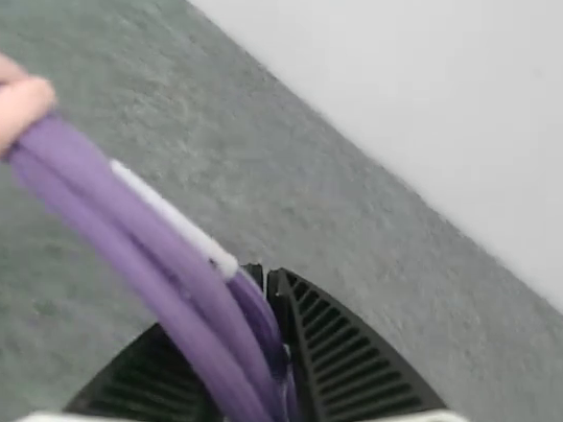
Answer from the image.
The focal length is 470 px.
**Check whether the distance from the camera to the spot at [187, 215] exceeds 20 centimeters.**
yes

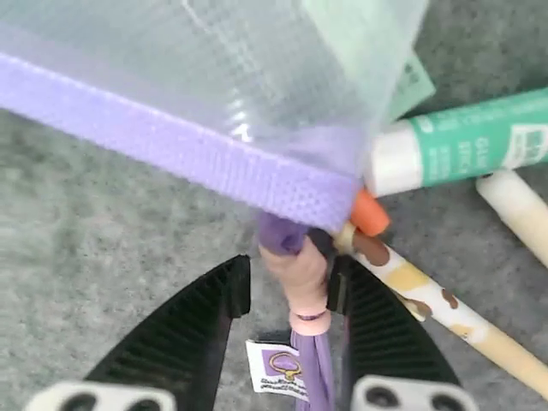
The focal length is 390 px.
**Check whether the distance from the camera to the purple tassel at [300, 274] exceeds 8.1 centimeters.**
yes

